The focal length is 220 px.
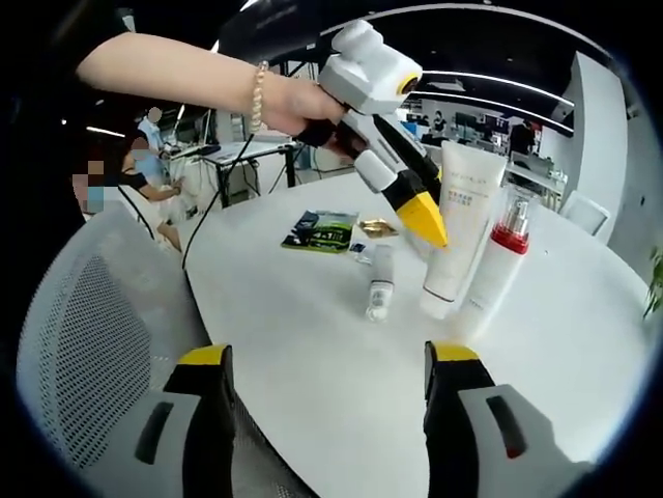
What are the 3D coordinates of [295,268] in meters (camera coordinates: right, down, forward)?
(-0.049, 0.027, 0.325)

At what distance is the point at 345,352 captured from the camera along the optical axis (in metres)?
0.20

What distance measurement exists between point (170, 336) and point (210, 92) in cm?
27.3

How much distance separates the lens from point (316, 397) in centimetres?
16.3

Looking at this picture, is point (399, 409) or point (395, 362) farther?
point (395, 362)

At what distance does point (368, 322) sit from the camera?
0.776 feet

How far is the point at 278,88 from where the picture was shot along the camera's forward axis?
6.24 inches

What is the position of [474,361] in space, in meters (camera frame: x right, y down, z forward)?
(0.070, 0.053, 0.078)

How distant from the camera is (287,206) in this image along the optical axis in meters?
0.53

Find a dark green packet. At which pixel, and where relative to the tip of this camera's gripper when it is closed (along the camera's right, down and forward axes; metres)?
(323, 230), offset (-0.020, -0.092, 0.282)

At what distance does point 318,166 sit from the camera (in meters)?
3.63

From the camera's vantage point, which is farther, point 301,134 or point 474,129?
point 474,129

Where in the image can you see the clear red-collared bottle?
(499,265)

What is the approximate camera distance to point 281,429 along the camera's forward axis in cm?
13.6

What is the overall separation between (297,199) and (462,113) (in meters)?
5.74

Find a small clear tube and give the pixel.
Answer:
(380, 282)

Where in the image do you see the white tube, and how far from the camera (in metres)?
(461, 228), 0.175 metres

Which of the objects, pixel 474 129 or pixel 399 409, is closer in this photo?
pixel 399 409

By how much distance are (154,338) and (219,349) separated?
0.17 metres

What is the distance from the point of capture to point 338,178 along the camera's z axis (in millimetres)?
742
